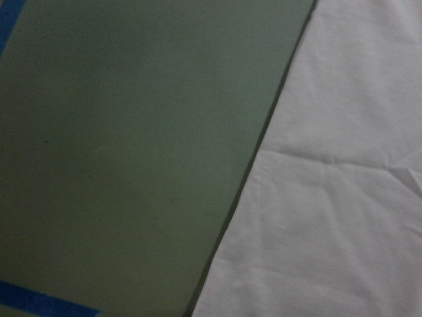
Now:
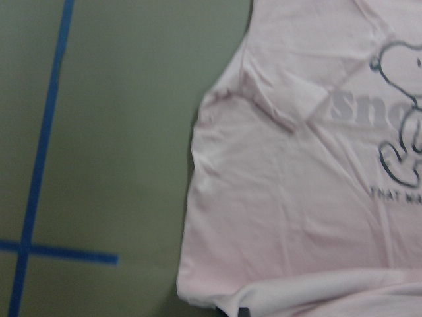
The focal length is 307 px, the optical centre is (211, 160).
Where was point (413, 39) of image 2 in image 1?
out of view
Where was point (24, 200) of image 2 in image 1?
out of view
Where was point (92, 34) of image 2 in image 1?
out of view
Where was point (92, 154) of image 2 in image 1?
[84, 78]
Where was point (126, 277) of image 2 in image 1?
out of view
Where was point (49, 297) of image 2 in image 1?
out of view
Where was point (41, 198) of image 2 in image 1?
out of view
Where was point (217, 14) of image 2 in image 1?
out of view
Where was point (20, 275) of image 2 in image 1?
out of view
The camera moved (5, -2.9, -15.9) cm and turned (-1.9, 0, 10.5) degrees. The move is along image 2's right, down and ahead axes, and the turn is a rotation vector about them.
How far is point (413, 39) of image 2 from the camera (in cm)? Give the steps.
Same point in image 1: out of view, so can't triangulate
Depth by eye ≈ 35.8 cm
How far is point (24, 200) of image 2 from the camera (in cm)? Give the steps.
Same point in image 1: out of view, so can't triangulate
Depth by eye ≈ 30.6 cm
